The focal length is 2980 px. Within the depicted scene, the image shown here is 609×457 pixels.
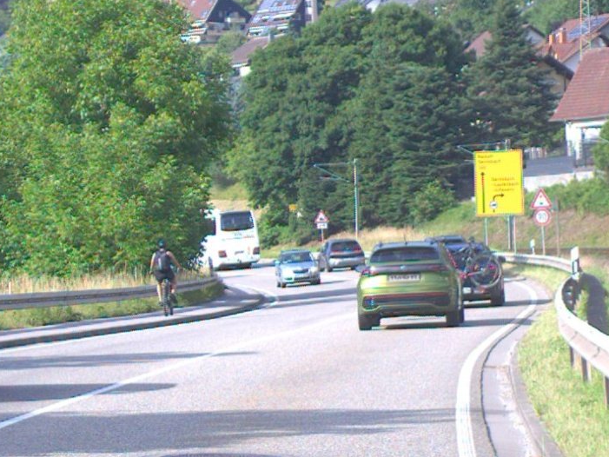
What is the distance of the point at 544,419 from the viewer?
930 inches

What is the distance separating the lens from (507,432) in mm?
22118

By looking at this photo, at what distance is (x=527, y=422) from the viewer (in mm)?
23295

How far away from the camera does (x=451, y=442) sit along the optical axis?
21.2m

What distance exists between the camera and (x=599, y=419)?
68.9 ft

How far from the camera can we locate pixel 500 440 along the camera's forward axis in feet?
70.1

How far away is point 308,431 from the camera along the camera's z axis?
22089 mm
